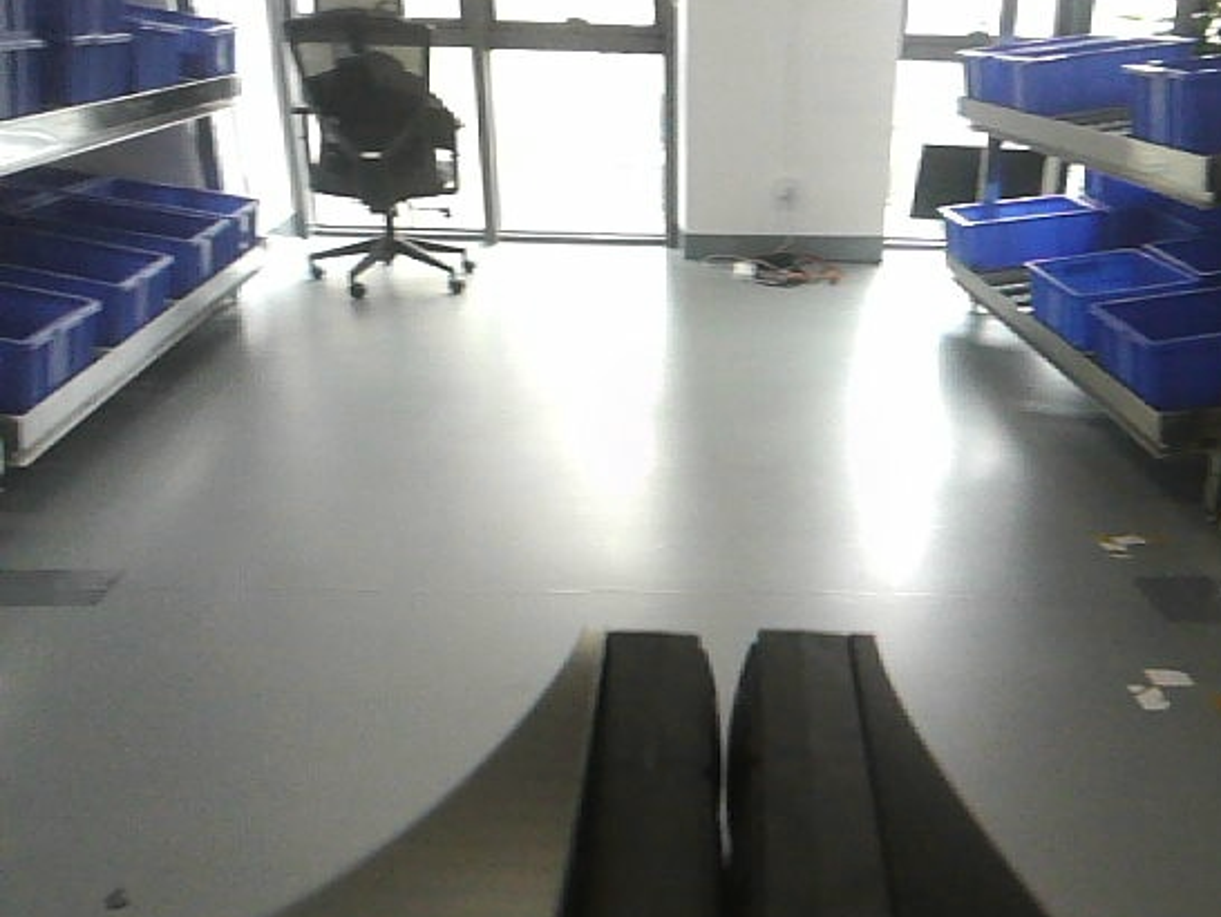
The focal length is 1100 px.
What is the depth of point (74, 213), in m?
3.300
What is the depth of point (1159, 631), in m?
1.995
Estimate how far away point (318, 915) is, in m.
0.069
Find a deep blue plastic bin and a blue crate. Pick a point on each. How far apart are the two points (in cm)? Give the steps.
Deep blue plastic bin: at (1199, 104), depth ≈ 226.2 cm
Blue crate: at (1065, 289), depth ≈ 288.7 cm
Difference across the image ≈ 28.5 cm
Depth difference = 288.7 - 226.2 = 62.5 cm
Distance = √(difference across the image² + depth difference²) = √(28.5² + 62.5²) = 68.7 cm
